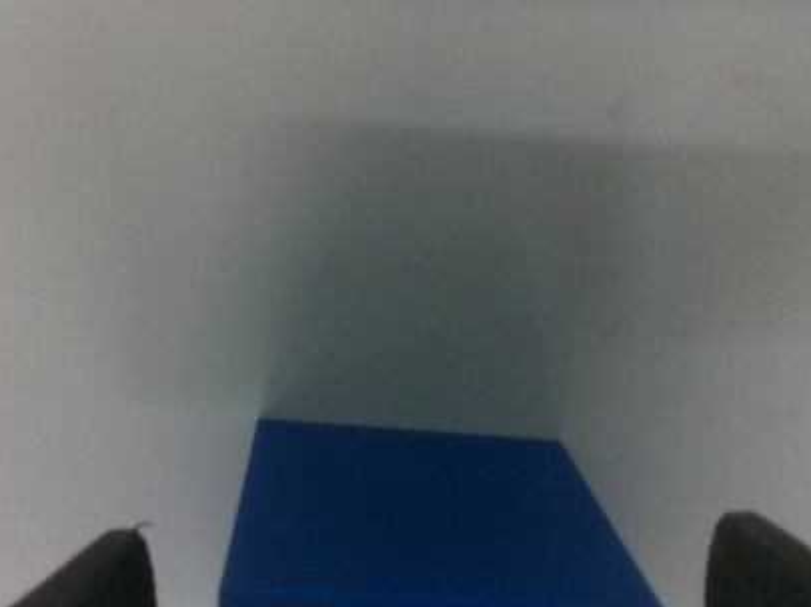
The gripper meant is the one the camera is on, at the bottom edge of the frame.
Q1. Is the blue cube less than 2 cm from the gripper's fingertips?
A1. Yes.

